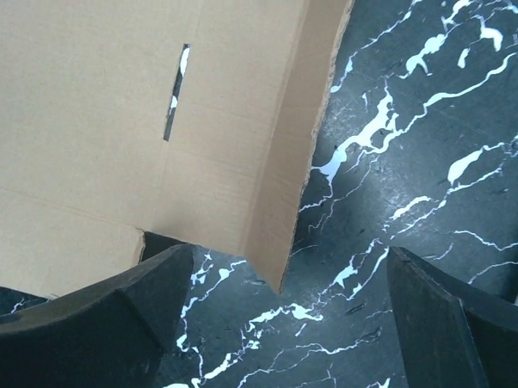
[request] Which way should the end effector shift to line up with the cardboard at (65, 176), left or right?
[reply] left
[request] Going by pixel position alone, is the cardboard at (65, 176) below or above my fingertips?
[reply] above
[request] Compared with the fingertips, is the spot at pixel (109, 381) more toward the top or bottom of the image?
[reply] bottom
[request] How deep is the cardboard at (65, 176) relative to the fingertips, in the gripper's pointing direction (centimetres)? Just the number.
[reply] 9.1
